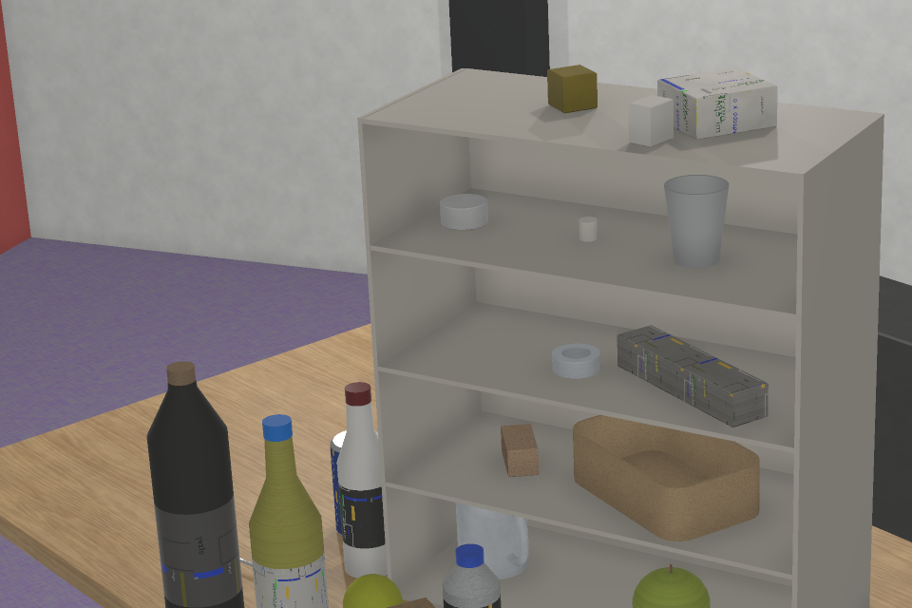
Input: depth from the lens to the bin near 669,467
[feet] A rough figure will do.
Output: 8 feet.
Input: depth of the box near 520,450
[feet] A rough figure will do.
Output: 8 feet.
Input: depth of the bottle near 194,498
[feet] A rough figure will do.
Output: 7 feet.
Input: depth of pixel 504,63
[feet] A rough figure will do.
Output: 17 feet.
